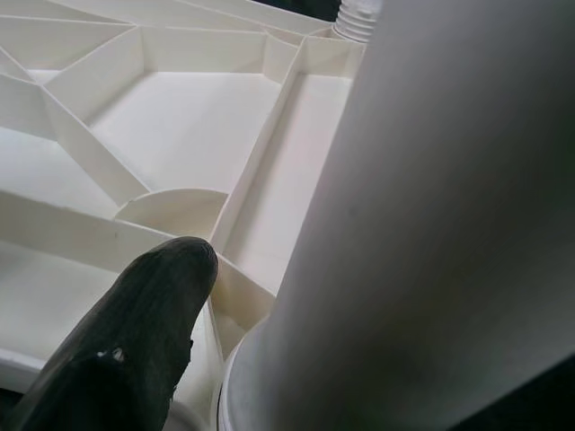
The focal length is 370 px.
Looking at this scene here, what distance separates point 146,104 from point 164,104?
0.46 inches

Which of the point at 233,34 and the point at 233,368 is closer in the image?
the point at 233,368

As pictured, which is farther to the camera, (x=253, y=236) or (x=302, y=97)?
(x=302, y=97)

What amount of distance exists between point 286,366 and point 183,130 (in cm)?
19.6

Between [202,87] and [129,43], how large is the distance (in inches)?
2.33

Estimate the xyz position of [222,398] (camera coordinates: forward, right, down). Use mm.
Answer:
(81, -14, 42)

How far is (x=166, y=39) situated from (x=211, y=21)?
5.8 centimetres

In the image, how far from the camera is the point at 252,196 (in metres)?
0.201

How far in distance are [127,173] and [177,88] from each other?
12.4 cm

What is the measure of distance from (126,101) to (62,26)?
0.071 metres

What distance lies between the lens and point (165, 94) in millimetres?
261

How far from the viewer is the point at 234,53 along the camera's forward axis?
0.301 m

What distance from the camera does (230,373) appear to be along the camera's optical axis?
0.087 metres

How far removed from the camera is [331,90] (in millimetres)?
297

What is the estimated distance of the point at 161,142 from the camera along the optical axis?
22.3 cm

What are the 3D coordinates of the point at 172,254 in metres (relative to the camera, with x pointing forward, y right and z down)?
(0.079, -0.025, 0.009)

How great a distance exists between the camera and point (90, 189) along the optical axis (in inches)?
7.72

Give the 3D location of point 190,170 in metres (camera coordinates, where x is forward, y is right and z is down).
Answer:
(0.209, -0.056, -0.024)

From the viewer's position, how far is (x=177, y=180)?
8.00 inches

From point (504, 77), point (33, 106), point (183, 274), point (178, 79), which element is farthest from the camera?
point (178, 79)

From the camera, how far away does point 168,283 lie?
0.072 m

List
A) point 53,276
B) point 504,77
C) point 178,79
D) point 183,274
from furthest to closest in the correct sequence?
point 178,79 > point 53,276 > point 183,274 > point 504,77

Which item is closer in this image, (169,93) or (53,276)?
(53,276)
